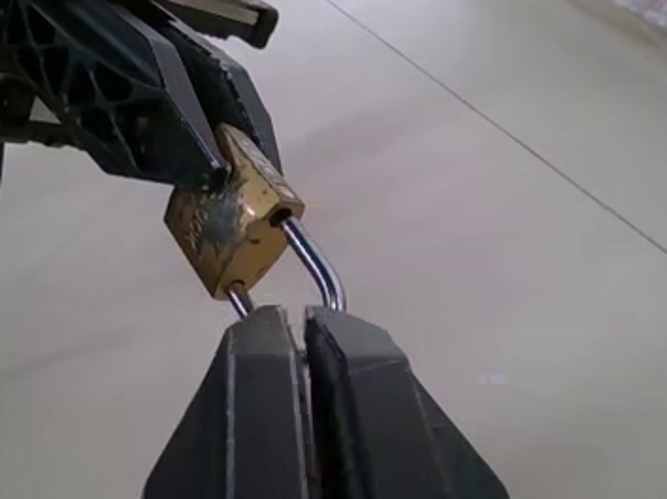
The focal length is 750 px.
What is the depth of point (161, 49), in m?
0.138
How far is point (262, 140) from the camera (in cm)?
14.3
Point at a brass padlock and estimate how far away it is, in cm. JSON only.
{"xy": [230, 236], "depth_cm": 13.0}
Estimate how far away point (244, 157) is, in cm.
13.3
